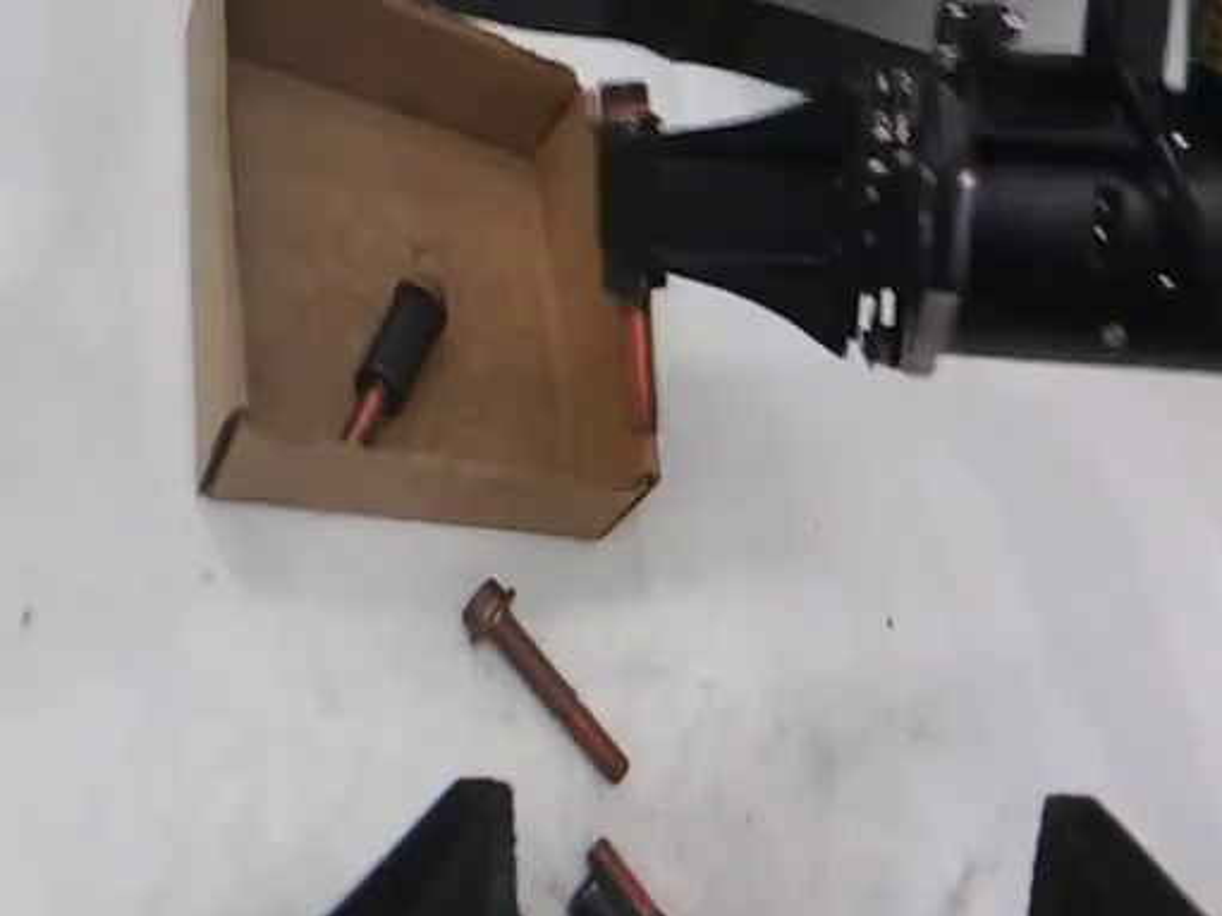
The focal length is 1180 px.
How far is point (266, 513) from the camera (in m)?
0.314
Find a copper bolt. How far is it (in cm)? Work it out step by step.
Pixel: (491, 623)
Endpoints: (479, 595), (608, 781)
Span in pixels = √((608 - 479)² + (781 - 595)²) = 226 px
Real span ≈ 6.5 cm
Depth = focal length × real span / span in pixels = 1180 × 6.5 / 226 = 33.9 cm
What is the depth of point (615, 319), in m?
0.382
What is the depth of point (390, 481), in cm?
31.5
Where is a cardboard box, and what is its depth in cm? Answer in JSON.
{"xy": [379, 142], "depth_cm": 40.3}
